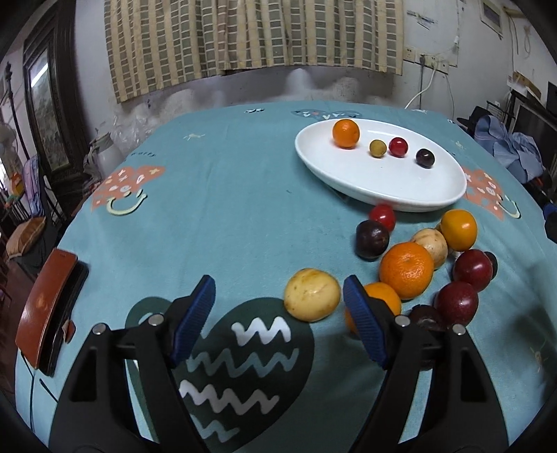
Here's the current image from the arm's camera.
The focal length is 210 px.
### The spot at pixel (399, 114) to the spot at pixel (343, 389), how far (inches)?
Estimated: 24.1 in.

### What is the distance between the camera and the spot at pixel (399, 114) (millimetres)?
About 464 mm from the camera.

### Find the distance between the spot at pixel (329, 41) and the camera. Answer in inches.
I'd say 25.9 in.

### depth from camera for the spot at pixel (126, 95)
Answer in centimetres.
About 77.9 cm.

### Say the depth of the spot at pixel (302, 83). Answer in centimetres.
The camera is 87.8 cm from the spot at pixel (302, 83).

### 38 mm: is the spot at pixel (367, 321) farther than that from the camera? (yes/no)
Yes.

